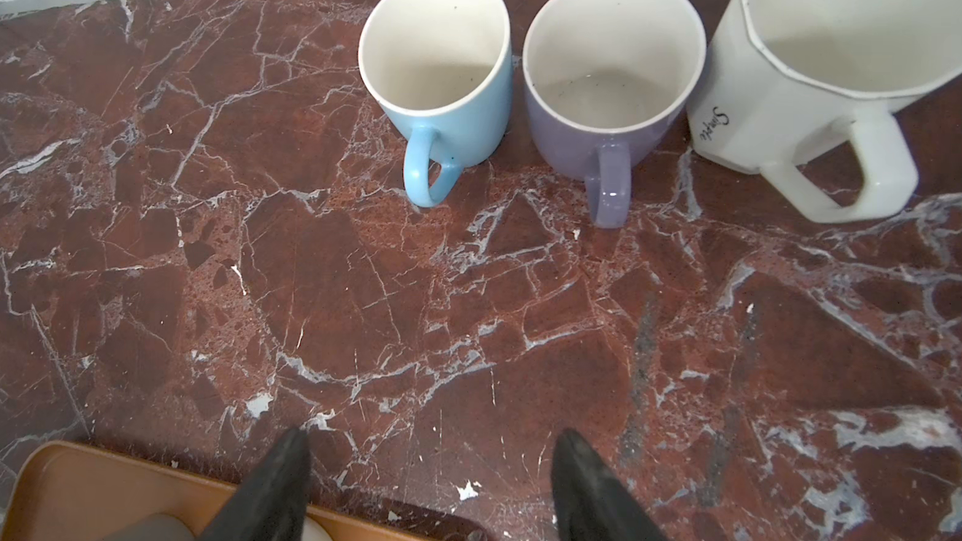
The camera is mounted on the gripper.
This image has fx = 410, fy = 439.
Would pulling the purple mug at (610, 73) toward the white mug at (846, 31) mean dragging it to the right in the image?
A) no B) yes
B)

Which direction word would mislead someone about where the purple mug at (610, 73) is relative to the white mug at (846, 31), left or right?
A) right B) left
A)

